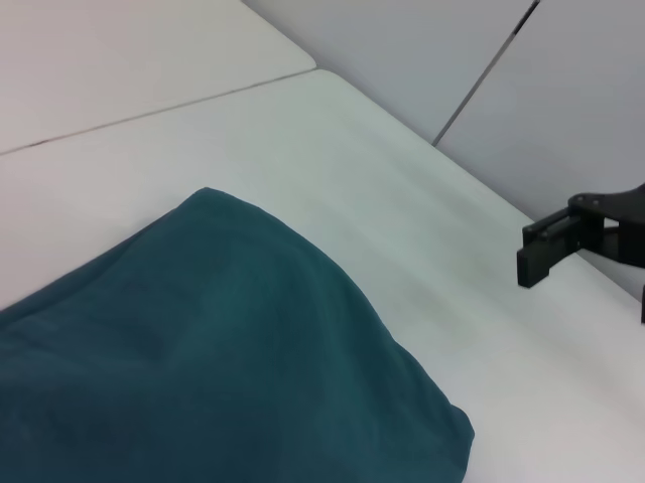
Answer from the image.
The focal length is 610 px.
Input: Tell me the distance from the camera to the point at (76,43). Give it in mm. Tell me briefly.
Output: Estimated at 546 mm.
Input: Need the farther of the point at (438,333) and the point at (454,259) from the camera. Tell me briefly.
Output: I'd go with the point at (454,259).
Input: how far away is the point at (454,259) from the point at (639,447)
Give it in mm. Tell me briefly.
Output: About 222 mm apart.
